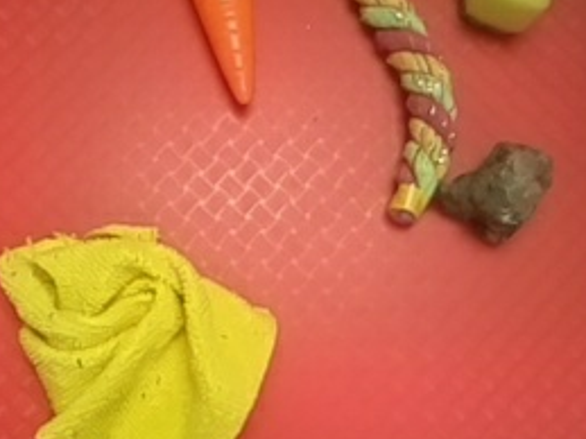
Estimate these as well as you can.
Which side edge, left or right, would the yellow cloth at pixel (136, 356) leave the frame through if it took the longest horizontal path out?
right
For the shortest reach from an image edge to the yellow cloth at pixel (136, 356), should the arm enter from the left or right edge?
left
